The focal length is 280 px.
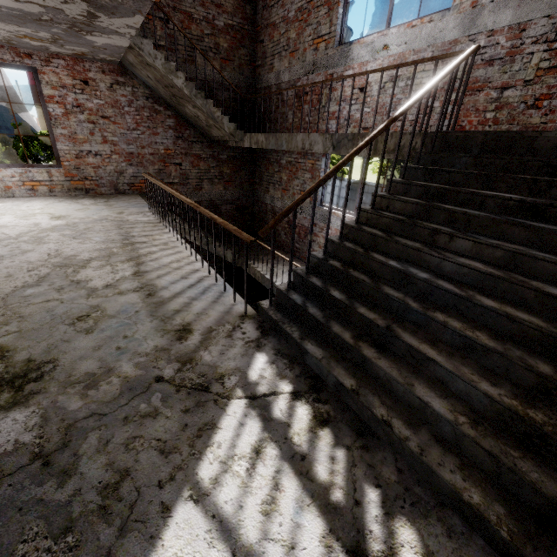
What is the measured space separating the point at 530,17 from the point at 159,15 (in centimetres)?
807

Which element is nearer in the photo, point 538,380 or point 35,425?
point 538,380

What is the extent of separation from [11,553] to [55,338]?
157cm

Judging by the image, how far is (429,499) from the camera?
1.40 meters

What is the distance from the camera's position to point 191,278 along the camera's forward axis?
3.48m

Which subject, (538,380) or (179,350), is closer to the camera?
(538,380)

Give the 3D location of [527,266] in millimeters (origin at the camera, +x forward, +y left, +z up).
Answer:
(1889, -1691, 80)

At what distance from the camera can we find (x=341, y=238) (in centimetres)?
288

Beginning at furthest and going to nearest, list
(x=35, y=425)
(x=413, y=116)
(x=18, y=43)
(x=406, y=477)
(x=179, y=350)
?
(x=18, y=43)
(x=413, y=116)
(x=179, y=350)
(x=35, y=425)
(x=406, y=477)

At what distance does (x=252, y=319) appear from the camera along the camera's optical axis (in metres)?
2.74

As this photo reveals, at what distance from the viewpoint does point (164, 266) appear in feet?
12.4

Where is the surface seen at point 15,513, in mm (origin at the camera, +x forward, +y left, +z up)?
(1255, 1186, -1061)

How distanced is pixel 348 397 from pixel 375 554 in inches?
30.8

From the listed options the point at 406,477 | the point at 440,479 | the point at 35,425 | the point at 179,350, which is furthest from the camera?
the point at 179,350

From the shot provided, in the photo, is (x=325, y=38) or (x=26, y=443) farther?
(x=325, y=38)

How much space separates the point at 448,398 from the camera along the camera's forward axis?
5.32 ft

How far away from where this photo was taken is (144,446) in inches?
61.4

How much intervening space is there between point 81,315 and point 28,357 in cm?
58

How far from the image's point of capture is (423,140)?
2.97 m

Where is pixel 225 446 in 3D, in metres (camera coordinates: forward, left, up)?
(1.59, 0.30, -0.96)

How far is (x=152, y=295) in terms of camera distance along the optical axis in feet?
10.0

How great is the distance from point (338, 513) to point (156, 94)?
964 centimetres

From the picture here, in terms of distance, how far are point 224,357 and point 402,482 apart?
4.62 feet
